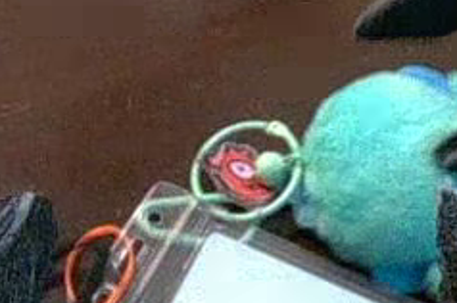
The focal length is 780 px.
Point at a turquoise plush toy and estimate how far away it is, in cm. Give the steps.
Position in the image: (363, 190)
Edges: (367, 77), (419, 292)
Size in the image = sqrt((419 - 367)^2 + (292 - 77)^2) = 221 px
Actual size: about 7.0 cm
Distance from the camera = focal length * actual size / size in the image = 780 * 7.0 / 221 = 24.7 cm
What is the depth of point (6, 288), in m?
0.094
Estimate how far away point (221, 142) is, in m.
0.281
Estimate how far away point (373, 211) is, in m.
0.241
